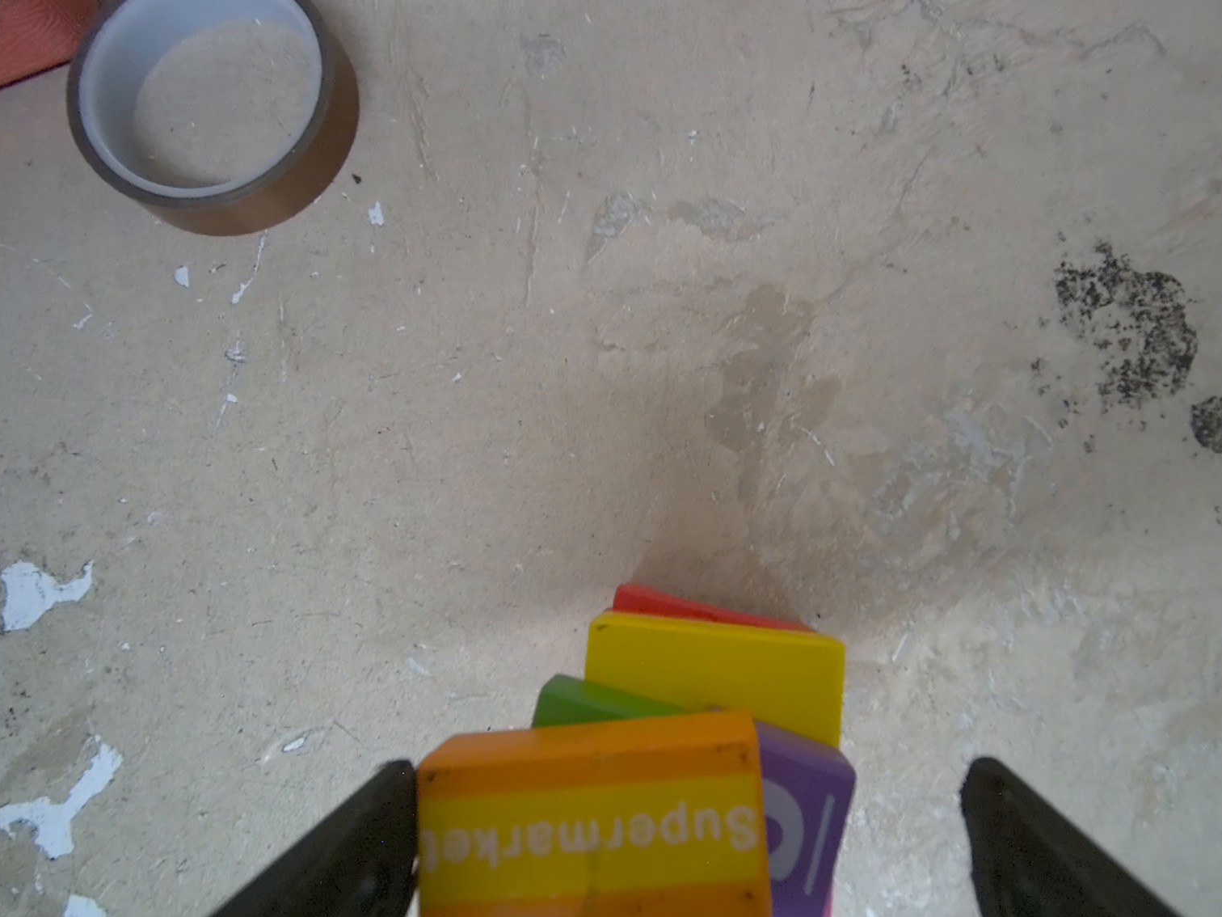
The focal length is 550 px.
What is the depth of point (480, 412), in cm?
19.1
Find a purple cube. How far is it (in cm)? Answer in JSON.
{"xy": [805, 831], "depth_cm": 10.2}
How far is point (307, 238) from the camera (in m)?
0.199
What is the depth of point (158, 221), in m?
0.199
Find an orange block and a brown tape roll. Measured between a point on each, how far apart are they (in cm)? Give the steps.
Orange block: pixel (587, 831), depth ≈ 8.2 cm
Brown tape roll: pixel (208, 110), depth ≈ 20.5 cm
Offset across the image ≈ 24.4 cm
Depth offset = 20.5 - 8.2 = 12.3 cm
Straight-line distance = sqrt(offset across the image^2 + depth offset^2) = sqrt(24.4^2 + 12.3^2) = 27.3 cm
